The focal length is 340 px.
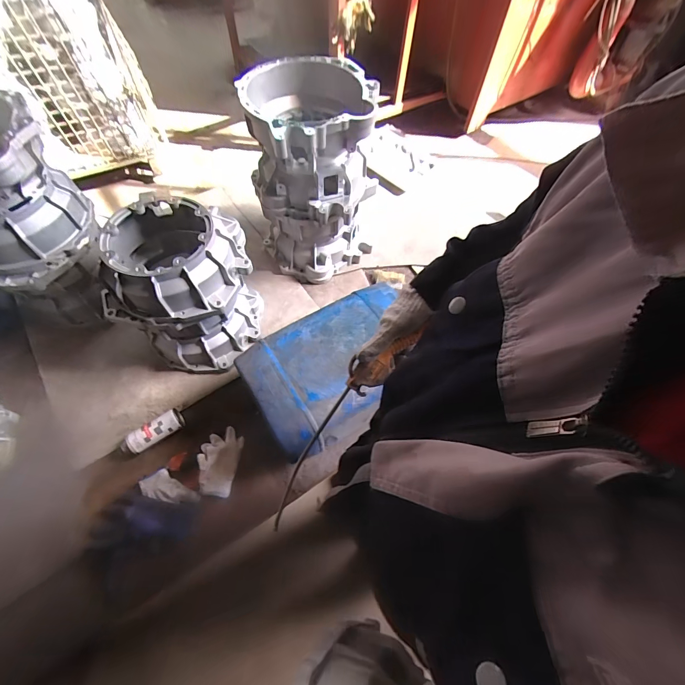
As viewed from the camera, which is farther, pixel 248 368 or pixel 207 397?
pixel 207 397

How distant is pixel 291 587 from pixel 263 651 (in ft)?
0.548

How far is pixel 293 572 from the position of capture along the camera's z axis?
1.095 meters

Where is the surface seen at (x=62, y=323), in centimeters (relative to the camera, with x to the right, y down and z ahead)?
(-87.8, -5.8, 106.8)

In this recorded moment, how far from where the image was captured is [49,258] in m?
0.884

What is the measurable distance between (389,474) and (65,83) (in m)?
2.808

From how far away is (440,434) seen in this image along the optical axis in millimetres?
228

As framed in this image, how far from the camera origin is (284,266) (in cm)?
121.9

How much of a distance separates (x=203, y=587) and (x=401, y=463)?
3.697 ft

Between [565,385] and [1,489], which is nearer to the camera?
[565,385]

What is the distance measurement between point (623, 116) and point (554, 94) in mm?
2681

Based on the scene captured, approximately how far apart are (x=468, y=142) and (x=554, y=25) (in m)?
0.742

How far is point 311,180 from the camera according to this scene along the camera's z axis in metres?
0.933

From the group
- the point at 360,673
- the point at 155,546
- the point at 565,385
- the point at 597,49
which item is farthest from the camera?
the point at 597,49

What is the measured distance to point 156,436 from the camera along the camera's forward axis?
879mm

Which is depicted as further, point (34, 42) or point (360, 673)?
point (34, 42)

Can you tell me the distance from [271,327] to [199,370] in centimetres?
25.4

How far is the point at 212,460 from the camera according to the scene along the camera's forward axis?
84.0 cm

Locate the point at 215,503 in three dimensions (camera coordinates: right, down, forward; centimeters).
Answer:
(-32.0, 40.5, 85.9)

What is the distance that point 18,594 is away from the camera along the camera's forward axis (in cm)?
74.5

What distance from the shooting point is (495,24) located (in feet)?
3.986

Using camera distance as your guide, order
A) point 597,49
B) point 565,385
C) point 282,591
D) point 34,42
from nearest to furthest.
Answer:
point 565,385, point 282,591, point 597,49, point 34,42

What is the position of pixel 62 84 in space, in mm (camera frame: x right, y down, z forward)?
(-1587, -1459, 1931)
